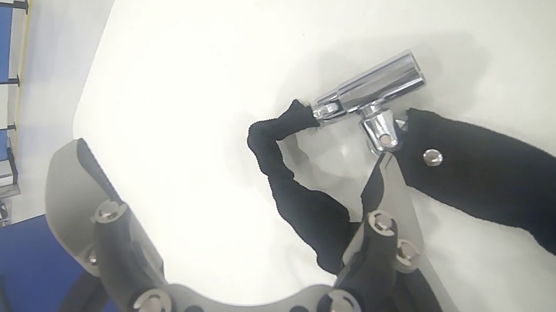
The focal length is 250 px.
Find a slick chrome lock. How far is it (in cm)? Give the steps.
Position in the image: (364, 96)
Opposite edges: (358, 75), (396, 148)
Span in pixels = √((396 - 358)² + (148 - 75)²) = 82 px
Real span ≈ 3.9 cm
Distance = focal length × real span / span in pixels = 250 × 3.9 / 82 = 11.9 cm
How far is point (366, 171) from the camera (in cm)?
14.0
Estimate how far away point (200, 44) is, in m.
0.203
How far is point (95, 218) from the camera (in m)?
0.082
